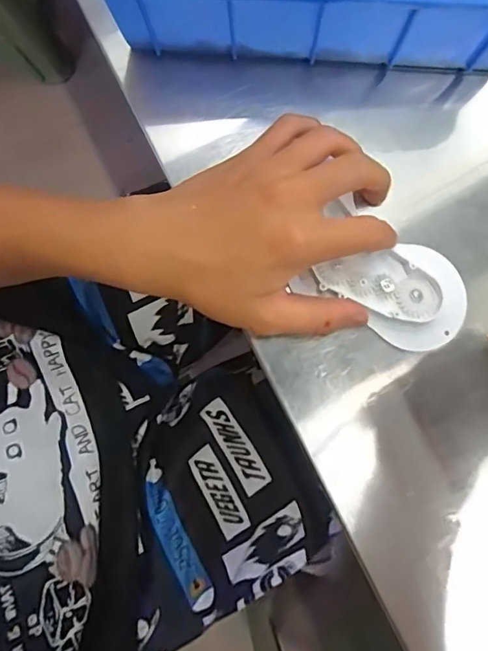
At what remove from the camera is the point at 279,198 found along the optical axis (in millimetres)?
252

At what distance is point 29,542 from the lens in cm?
37.4

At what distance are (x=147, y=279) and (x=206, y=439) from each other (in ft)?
0.591

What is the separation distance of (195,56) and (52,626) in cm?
37.9

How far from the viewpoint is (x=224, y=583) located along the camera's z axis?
434mm

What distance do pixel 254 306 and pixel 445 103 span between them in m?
0.224

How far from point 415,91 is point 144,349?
319 millimetres

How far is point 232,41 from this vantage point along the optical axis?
283 mm

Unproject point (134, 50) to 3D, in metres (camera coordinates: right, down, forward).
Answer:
(-0.081, -0.200, 0.312)

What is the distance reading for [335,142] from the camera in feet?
0.866

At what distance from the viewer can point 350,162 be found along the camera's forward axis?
0.848 ft

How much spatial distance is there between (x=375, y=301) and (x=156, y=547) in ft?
0.787

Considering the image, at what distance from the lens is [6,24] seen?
36.62 inches

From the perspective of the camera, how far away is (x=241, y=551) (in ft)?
1.398

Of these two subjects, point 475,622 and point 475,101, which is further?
point 475,622

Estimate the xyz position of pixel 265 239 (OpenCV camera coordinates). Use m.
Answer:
(0.011, -0.048, 0.251)

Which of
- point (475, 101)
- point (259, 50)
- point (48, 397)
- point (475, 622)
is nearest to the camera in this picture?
point (259, 50)

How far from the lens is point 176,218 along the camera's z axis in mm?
271

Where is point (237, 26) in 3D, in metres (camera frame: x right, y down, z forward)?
(-0.004, -0.187, 0.264)

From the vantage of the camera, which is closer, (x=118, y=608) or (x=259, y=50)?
(x=259, y=50)

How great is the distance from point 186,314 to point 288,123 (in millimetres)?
241

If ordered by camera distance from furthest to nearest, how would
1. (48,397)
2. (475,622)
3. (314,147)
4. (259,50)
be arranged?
1. (475,622)
2. (48,397)
3. (259,50)
4. (314,147)

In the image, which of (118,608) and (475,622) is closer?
(118,608)
